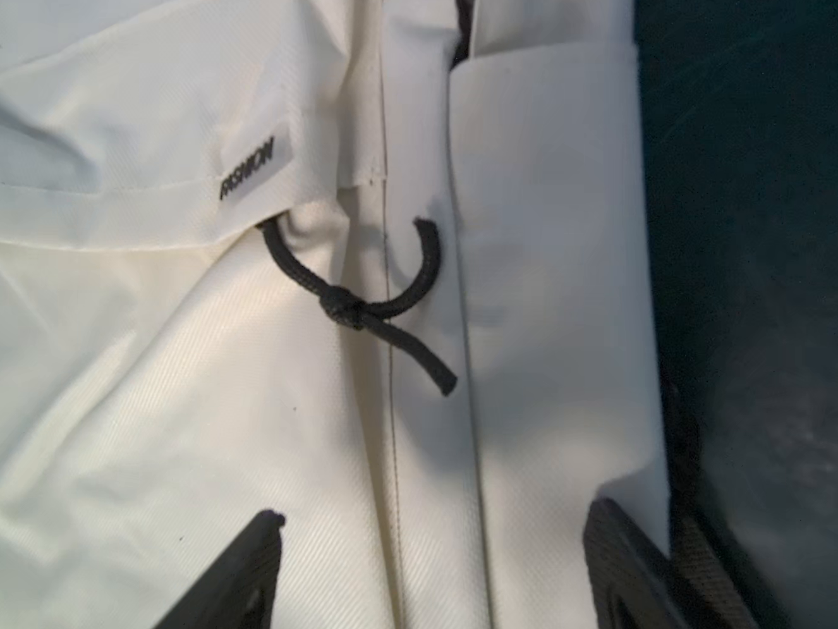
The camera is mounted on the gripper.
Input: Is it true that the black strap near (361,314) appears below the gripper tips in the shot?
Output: No
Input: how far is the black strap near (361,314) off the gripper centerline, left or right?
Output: Left by 2.0 centimetres
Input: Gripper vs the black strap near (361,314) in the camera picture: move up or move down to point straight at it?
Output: Up
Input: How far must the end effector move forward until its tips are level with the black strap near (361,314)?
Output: Approx. 3.4 centimetres
